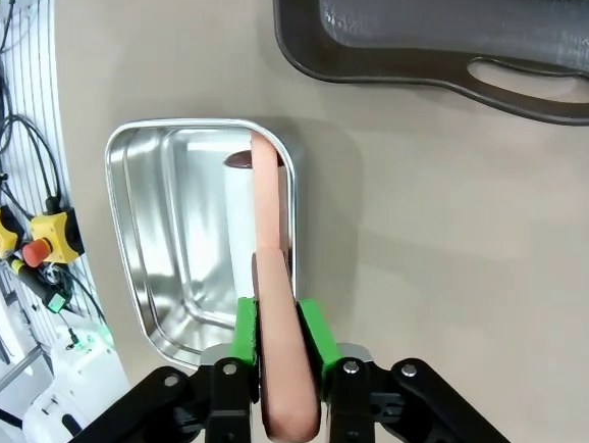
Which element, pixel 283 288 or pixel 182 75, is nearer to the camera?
pixel 283 288

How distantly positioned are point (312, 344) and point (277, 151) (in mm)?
99

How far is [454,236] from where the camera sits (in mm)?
226

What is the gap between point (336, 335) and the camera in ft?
0.928

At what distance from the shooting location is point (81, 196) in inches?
12.39

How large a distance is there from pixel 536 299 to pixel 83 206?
397 millimetres

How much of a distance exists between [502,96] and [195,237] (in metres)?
0.237

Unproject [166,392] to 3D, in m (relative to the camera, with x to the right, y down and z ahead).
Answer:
(-0.037, 0.050, 0.096)

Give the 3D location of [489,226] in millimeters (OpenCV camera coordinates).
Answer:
(126, 2, 216)

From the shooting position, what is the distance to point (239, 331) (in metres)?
0.133

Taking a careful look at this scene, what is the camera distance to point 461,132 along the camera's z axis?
202 mm

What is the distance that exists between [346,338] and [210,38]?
24.4 cm

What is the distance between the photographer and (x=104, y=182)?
299 millimetres

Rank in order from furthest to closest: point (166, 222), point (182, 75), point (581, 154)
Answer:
point (166, 222) > point (182, 75) > point (581, 154)

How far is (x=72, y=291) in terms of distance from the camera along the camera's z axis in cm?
62.8

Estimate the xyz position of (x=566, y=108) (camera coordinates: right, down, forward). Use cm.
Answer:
(13.9, -5.8, 14.7)

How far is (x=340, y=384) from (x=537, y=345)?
0.731 ft

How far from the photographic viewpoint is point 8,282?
731 millimetres

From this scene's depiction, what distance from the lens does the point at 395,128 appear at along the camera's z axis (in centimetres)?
21.4

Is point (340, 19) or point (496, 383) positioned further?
point (496, 383)

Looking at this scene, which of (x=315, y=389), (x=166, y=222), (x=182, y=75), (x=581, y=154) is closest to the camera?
(x=315, y=389)

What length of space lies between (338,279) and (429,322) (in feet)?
0.248

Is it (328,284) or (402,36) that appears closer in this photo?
(402,36)
